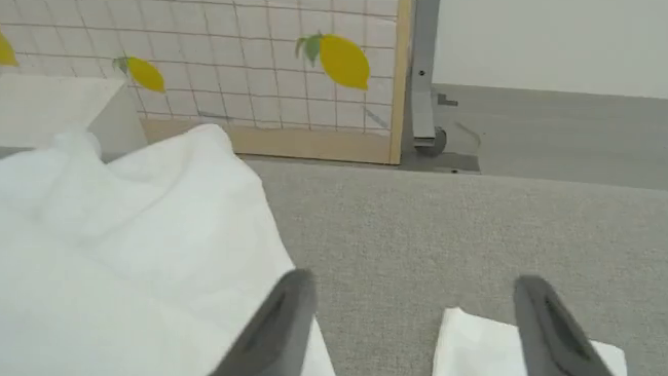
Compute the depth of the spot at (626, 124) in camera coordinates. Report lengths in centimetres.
104.8 centimetres
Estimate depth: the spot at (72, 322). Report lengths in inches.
10.0 inches
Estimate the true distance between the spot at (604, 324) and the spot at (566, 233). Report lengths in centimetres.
7.4 centimetres
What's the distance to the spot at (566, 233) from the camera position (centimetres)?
32.0 centimetres
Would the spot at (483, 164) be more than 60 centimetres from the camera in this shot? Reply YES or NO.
YES
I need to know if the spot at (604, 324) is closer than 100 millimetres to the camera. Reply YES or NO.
NO
